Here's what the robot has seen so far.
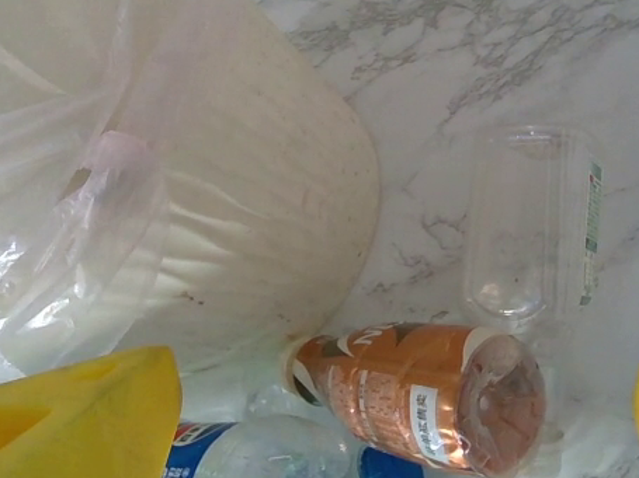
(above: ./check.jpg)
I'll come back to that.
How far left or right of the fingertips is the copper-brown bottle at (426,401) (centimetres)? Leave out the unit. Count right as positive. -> 0.7
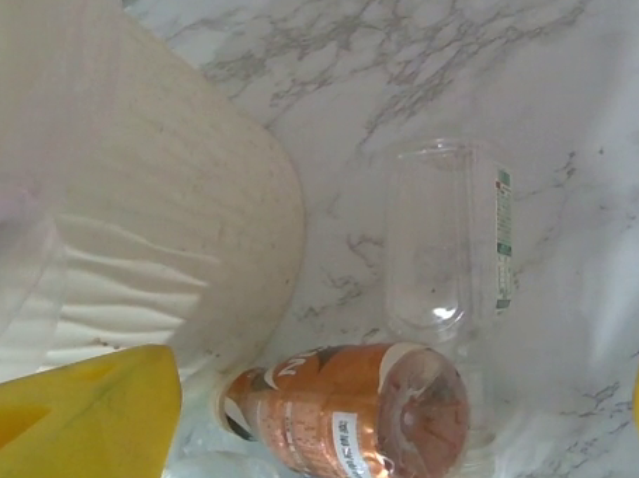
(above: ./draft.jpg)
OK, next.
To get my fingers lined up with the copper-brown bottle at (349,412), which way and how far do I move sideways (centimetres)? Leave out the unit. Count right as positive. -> -2.2
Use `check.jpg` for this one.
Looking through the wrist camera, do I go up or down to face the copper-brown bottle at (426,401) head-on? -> down
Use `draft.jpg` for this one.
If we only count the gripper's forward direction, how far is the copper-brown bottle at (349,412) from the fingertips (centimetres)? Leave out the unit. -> 7.9
